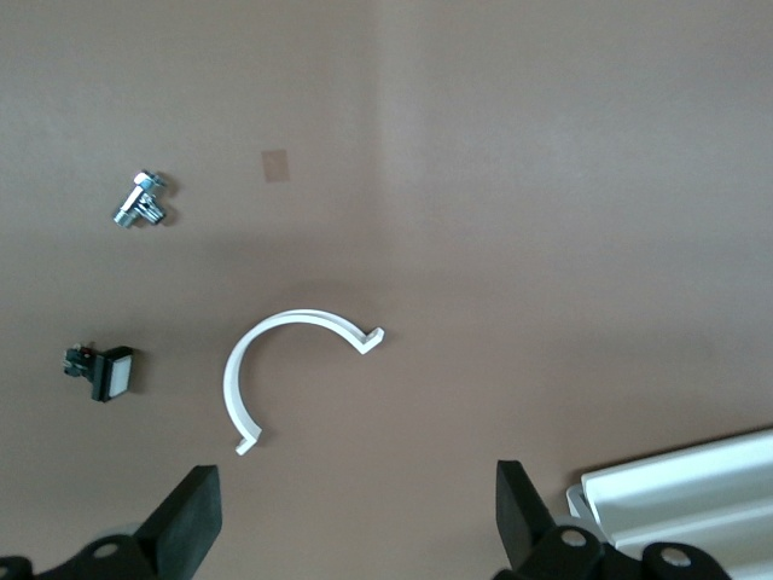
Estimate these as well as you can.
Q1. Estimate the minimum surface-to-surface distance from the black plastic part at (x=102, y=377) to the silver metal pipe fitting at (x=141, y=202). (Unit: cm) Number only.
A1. 12.3

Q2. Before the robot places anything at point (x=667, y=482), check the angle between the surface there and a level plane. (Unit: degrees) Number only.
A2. 1

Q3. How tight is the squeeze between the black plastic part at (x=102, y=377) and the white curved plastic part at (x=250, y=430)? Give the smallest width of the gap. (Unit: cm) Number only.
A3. 9.9

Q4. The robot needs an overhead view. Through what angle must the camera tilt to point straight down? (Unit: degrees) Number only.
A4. 12

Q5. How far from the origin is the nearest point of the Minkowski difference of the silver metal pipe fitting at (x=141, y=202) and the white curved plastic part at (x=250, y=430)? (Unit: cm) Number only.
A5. 13.5

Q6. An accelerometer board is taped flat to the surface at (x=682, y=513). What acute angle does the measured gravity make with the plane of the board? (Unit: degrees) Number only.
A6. 24

